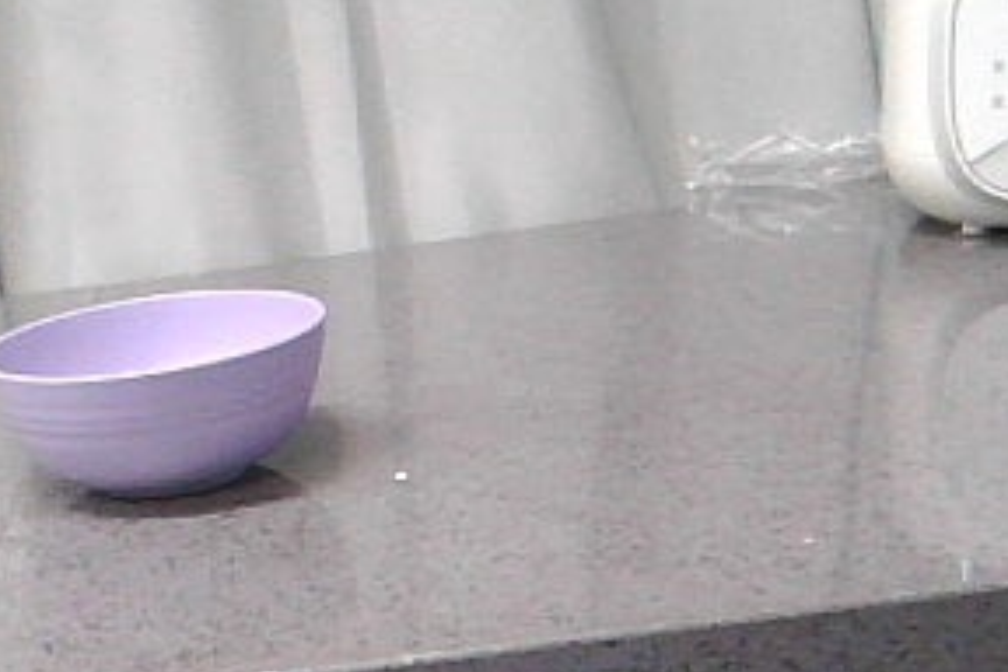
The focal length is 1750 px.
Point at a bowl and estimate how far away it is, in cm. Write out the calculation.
Location: (155, 393)
Endpoints: (0, 415), (313, 376)
Size in pixels = sqrt((313 - 0)^2 + (415 - 376)^2) = 315 px
True size: about 11.4 cm
Distance from the camera = focal length * true size / size in pixels = 1750 * 11.4 / 315 = 63.3 cm
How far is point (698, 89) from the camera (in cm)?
109.6
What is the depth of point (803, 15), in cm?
107.0
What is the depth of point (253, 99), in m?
1.073
